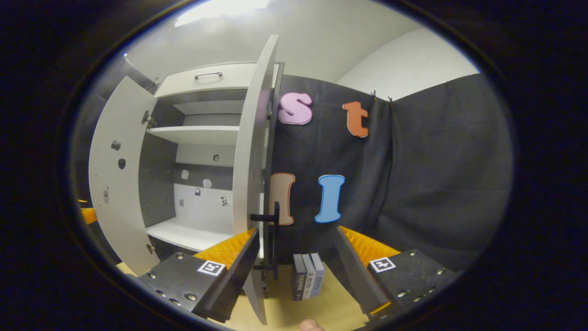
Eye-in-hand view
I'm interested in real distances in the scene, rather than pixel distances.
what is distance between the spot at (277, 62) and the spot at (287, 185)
My estimate is 64.4 centimetres.
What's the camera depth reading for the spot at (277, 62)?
Somewhere near 42.3 centimetres.
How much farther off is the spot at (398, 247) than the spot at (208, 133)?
Estimated 13.8 centimetres.
